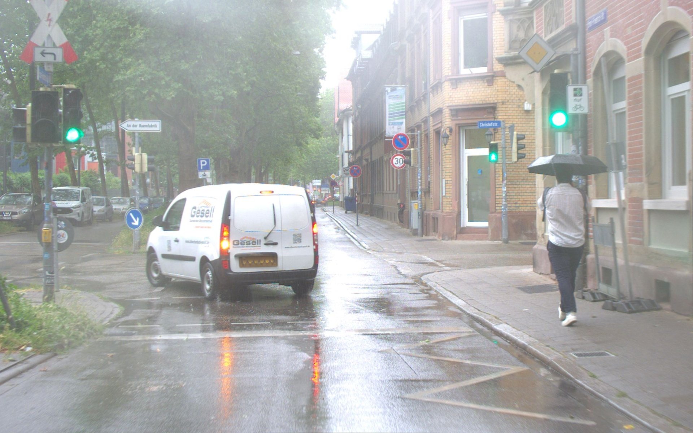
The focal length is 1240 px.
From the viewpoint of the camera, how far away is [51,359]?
12081mm

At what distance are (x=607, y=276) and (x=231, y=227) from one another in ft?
19.2

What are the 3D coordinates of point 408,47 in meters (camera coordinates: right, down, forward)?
(2.83, -7.19, 54.48)

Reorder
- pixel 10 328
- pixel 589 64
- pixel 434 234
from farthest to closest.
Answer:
pixel 434 234
pixel 589 64
pixel 10 328

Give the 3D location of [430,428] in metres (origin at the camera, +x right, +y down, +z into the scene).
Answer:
(0.58, 1.44, 8.27)

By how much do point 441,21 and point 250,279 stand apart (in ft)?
78.8

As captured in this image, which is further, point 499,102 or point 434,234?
point 434,234

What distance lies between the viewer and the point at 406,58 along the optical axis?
5719cm

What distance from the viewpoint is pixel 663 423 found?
8271 mm

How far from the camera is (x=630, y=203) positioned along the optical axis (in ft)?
47.9

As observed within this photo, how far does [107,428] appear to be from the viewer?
331 inches

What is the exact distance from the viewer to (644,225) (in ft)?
52.3

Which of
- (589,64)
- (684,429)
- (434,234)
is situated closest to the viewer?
(684,429)

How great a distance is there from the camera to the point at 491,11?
3632 centimetres

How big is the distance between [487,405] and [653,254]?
6.97 metres

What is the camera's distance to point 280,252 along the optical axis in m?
18.9

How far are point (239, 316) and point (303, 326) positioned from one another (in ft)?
3.25

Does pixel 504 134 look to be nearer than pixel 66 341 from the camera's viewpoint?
No

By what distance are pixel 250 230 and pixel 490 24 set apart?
24758 mm

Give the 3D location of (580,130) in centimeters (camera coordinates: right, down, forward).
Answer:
(341, -117, 1783)

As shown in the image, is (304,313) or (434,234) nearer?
(304,313)

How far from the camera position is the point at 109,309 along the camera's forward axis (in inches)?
694

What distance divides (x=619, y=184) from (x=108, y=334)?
7.71m
